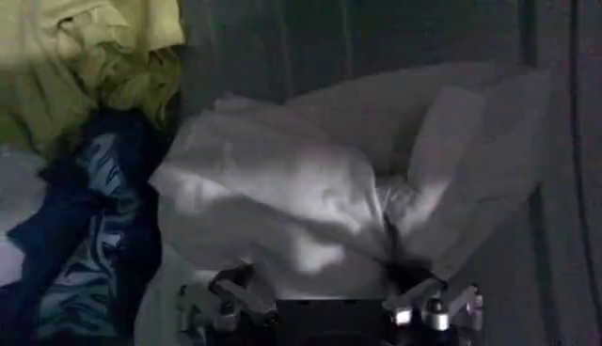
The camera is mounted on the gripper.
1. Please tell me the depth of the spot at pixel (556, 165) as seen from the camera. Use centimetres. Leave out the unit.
20.2
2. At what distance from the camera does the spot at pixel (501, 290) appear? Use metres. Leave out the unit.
0.212
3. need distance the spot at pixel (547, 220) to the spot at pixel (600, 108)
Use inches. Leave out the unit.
3.0
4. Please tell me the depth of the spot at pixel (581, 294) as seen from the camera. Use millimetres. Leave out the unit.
197
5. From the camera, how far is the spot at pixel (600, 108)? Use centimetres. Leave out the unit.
19.6
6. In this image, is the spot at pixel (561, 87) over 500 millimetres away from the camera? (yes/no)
No.
